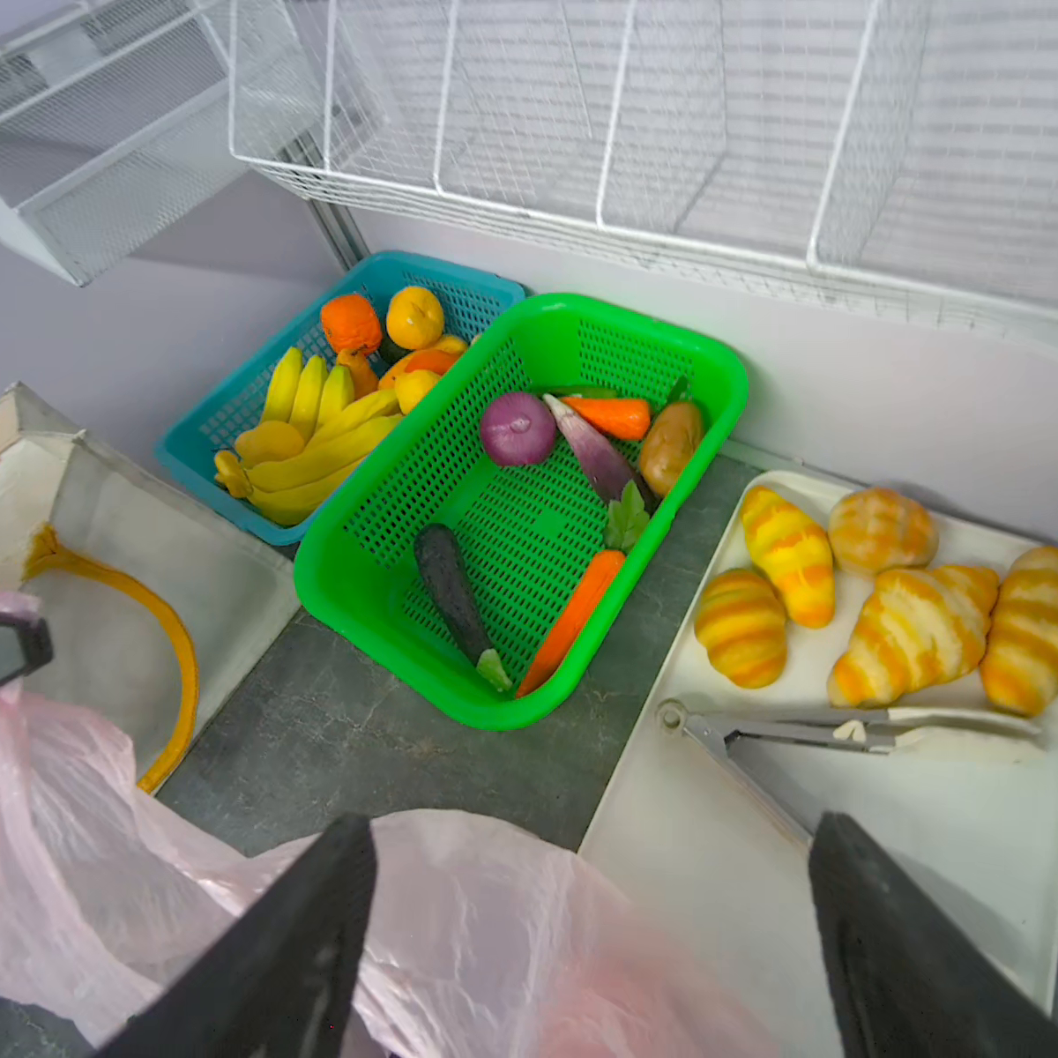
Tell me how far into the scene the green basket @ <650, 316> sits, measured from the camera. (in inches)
About 22.4 in.
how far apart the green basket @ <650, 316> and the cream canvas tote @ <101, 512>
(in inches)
Roughly 18.4 in in a straight line.
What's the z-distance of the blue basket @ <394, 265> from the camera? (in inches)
29.1 in, roughly.
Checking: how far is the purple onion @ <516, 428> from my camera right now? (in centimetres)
57.1 cm from the camera.
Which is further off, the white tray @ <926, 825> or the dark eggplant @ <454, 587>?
I think the dark eggplant.
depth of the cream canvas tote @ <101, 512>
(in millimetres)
Roughly 423 mm.
